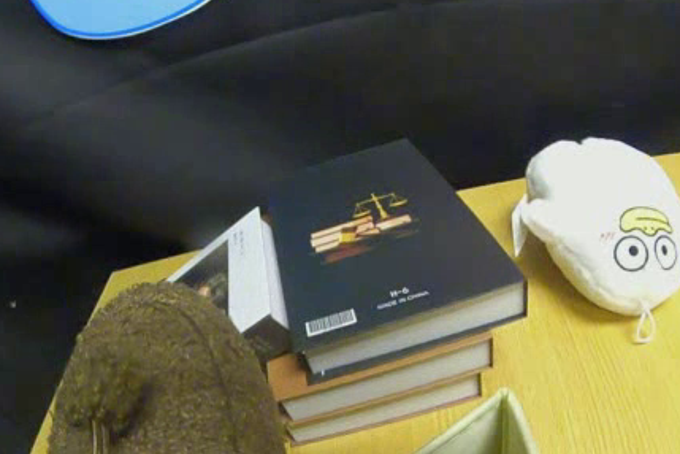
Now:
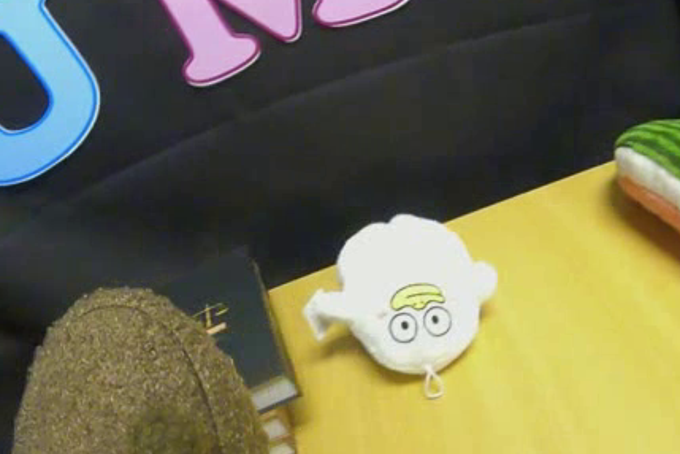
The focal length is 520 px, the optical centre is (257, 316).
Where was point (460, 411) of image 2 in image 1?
[666, 362]
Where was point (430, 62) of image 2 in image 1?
[600, 2]
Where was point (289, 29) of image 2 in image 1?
out of view
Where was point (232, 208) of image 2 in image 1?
[371, 107]
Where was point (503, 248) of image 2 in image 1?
hidden
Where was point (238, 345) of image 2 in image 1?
[432, 242]
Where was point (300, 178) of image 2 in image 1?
[453, 88]
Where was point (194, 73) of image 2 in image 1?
out of view
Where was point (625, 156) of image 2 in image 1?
out of view
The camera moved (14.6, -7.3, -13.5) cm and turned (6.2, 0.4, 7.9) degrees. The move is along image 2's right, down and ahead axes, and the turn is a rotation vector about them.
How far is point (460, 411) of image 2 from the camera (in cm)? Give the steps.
In image 1: (666, 362)
Lens distortion: too large to triangulate
Depth ≈ 47.0 cm
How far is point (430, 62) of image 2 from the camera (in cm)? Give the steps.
In image 1: (600, 2)
Lens distortion: too large to triangulate
Depth ≈ 65.7 cm
